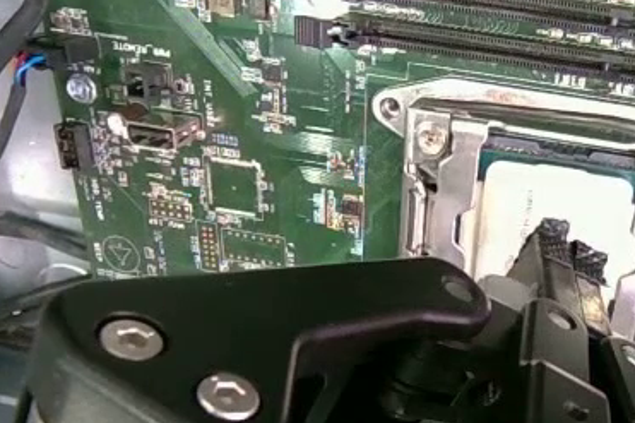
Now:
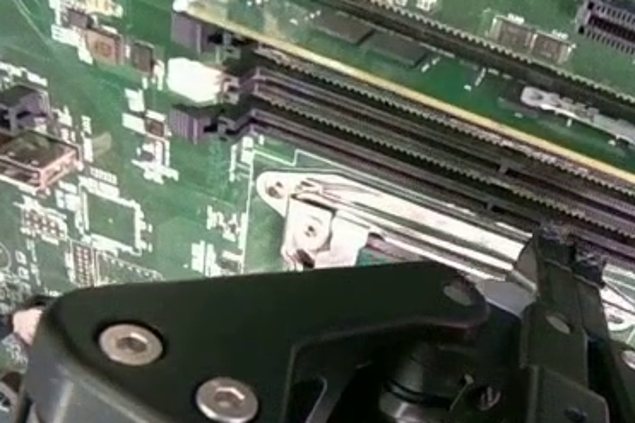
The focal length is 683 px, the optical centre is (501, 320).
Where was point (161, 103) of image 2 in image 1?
[277, 45]
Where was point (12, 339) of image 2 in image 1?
hidden
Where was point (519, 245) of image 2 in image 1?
out of view
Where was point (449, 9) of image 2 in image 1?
out of view
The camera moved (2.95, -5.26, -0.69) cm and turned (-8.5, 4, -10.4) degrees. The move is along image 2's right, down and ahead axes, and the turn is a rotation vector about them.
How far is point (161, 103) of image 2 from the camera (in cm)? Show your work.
Match in image 1: (277, 45)
Lens distortion: small
Without the rotation = (277, 45) rotated by (8.5, -4, 10.4) degrees = (272, -135)
Parallax in y = -135 − 103 = -238 px
Pixels from centre = -135 − 320 = -455 px
Depth = (focal length × move down − pixels from centre × move ahead) ÷ parallax = (683 × (-5.26) − (-455) × (-0.69)) ÷ (-238) = (-3592.58 − 313.95) ÷ (-238) = -3906.53 ÷ (-238) = 16.4 cm
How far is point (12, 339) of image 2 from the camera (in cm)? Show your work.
Match in image 1: hidden, so can't triangulate
Estimated depth ≈ 22.5 cm
